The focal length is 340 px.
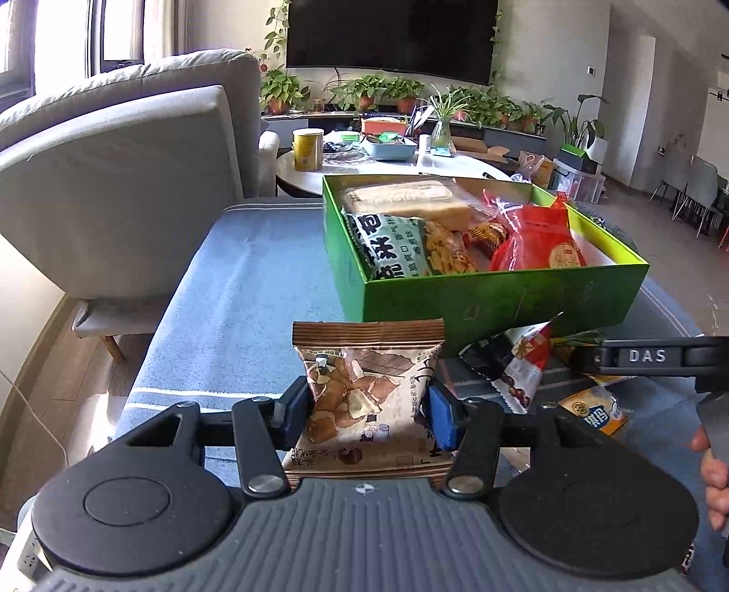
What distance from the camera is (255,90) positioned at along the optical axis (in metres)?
0.474

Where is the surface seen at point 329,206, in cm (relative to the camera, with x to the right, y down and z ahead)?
(-3.2, -8.8, 29.5)

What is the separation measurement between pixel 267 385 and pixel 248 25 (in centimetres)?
252.8

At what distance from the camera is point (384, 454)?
125 mm

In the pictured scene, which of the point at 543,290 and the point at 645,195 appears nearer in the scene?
the point at 543,290

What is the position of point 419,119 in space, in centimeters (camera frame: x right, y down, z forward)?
(21.3, -72.5, 118.3)

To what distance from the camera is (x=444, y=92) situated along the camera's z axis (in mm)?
2225

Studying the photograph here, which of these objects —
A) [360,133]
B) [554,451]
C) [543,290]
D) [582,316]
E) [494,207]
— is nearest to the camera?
[554,451]

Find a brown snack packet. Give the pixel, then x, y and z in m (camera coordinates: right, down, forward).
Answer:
(369, 401), at (0.002, 0.038, 0.133)

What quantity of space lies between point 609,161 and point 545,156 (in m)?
1.768

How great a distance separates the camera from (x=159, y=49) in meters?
1.314

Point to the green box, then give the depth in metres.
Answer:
[501,296], 0.207 metres

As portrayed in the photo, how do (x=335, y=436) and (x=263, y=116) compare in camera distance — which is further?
(x=263, y=116)

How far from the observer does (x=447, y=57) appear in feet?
6.651

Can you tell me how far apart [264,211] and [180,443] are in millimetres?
384

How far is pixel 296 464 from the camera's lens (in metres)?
0.123

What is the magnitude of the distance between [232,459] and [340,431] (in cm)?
7.6

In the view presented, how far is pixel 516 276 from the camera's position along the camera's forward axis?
19.9 cm

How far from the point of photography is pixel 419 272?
0.226 metres
